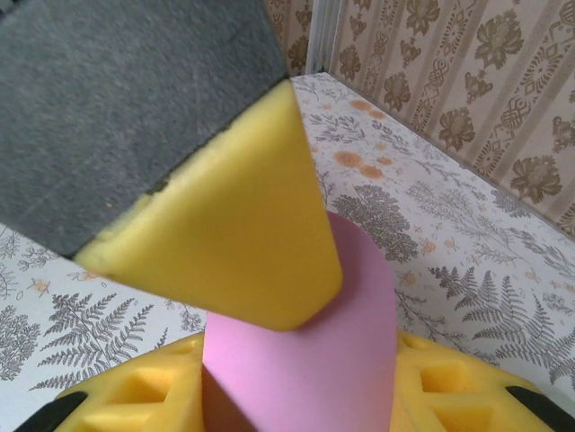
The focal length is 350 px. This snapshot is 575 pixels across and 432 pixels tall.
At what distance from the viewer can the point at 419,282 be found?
1.196 ft

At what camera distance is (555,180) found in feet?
1.528

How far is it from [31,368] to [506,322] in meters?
0.418

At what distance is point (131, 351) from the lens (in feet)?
0.940

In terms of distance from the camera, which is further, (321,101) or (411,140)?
(321,101)

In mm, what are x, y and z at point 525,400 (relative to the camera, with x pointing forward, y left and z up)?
(58, -39, -31)

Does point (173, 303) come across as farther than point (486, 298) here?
No

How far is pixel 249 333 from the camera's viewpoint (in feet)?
0.231

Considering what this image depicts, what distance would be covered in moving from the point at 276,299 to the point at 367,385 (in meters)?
0.027

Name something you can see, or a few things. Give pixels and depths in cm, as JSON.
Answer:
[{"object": "pink oval charging case", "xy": [305, 378], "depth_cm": 6.8}]

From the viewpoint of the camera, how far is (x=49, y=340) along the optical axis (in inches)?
11.28

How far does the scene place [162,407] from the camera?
0.058 meters

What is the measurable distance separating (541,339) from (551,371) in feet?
0.099

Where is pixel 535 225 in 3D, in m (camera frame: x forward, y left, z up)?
(0.447, -0.316, -0.013)

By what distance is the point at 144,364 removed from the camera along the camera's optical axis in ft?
0.236

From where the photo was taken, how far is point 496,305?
0.352 m

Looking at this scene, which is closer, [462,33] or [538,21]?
[538,21]
